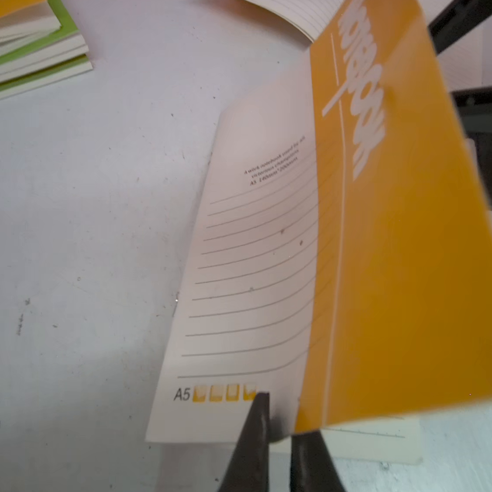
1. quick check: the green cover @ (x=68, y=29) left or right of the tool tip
left
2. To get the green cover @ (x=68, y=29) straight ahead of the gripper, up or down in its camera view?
up
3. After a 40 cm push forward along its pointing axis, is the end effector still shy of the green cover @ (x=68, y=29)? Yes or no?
no
